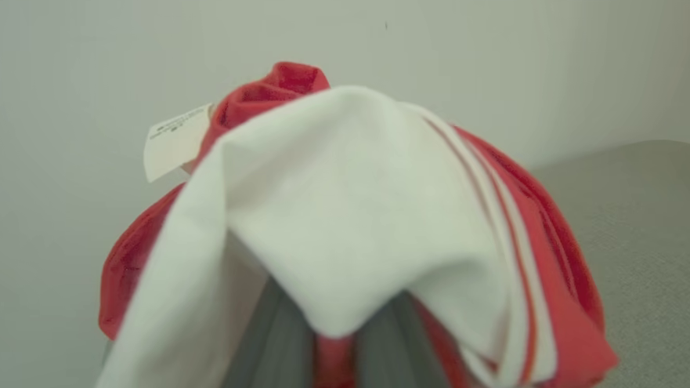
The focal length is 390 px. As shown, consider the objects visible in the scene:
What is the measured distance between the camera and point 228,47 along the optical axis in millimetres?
379

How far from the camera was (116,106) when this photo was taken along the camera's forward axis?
371mm

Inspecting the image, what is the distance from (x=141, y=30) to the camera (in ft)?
1.126

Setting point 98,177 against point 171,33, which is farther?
point 98,177

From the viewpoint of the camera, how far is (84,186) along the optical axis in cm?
40.1

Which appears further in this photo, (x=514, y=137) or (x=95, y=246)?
(x=514, y=137)

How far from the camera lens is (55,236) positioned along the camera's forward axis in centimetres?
41.8

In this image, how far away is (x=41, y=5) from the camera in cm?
30.6

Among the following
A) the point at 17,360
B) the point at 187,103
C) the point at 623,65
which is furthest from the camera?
the point at 623,65

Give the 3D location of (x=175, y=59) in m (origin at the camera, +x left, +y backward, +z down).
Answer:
(0.167, -0.368, -0.133)

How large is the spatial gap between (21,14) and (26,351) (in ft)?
1.350

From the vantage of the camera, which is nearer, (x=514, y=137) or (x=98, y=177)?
(x=98, y=177)

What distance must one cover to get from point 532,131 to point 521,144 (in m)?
0.023

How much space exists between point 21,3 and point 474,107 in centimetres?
49.7

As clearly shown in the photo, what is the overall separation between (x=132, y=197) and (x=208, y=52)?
0.187 meters

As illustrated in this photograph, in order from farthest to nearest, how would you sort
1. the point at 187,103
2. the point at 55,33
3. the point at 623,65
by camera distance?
the point at 623,65 > the point at 187,103 > the point at 55,33

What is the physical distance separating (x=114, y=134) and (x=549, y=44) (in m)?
0.523

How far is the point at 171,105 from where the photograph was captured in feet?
1.276

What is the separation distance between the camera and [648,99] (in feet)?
2.003

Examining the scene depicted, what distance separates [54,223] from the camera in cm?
41.0

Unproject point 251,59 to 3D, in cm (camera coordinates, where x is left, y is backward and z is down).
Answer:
(9.7, -39.3, -14.0)

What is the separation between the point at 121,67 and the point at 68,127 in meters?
0.084

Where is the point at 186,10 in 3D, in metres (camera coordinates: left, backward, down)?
(0.148, -0.348, -0.173)
